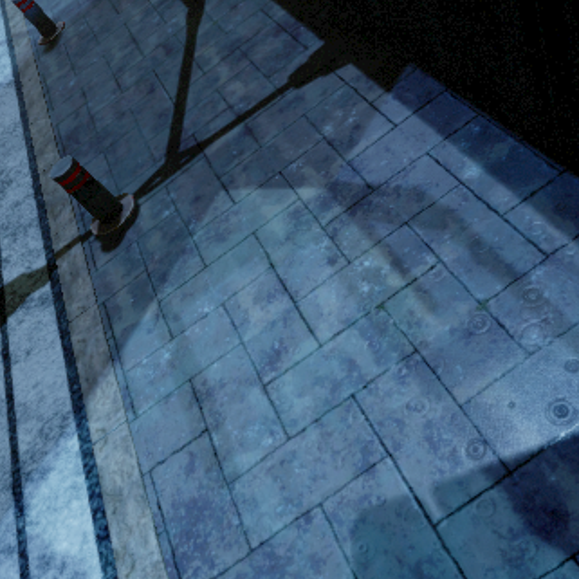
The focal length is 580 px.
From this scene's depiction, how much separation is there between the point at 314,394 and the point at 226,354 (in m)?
0.76

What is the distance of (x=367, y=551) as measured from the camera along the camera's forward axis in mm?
2467

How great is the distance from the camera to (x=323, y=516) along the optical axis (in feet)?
8.78

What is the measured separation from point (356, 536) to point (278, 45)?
4.59 metres

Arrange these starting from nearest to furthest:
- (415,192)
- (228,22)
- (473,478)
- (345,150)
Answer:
1. (473,478)
2. (415,192)
3. (345,150)
4. (228,22)

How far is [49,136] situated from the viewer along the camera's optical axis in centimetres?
698

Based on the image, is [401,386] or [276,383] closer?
[401,386]

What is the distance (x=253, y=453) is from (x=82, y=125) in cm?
492

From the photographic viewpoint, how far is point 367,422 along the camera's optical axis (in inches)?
113

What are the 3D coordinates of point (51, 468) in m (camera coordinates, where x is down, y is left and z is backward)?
(1.18, 1.53, -3.84)

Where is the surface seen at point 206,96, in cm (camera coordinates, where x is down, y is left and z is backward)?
(-175, 73, -578)

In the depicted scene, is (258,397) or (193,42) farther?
(193,42)

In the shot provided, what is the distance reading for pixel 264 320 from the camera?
367cm

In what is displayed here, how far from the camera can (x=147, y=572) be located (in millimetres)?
2969

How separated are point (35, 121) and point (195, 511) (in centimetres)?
587

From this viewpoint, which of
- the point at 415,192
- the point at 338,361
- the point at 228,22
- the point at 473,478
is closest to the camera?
the point at 473,478

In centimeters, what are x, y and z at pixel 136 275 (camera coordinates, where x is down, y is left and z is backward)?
(-8, 114, -465)

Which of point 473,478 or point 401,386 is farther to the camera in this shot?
point 401,386

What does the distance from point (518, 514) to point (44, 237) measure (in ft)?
16.4

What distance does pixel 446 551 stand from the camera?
90.3 inches

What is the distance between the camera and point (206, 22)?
6.76 metres

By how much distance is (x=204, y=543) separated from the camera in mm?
2920

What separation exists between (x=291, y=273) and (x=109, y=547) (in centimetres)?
195
